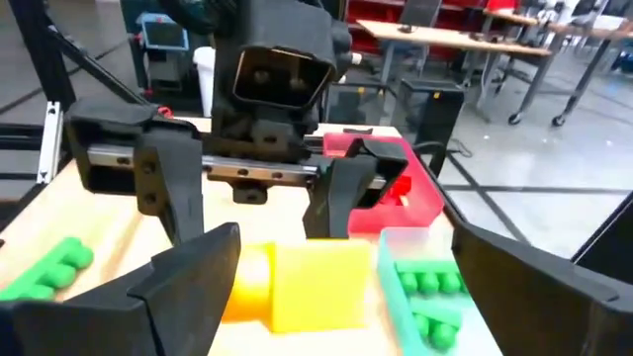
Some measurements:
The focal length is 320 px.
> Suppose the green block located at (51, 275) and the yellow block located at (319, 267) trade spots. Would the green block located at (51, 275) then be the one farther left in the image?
No
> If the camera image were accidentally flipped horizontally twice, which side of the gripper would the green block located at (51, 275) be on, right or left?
Left
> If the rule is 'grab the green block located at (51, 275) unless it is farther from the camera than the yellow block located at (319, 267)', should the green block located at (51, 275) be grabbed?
No
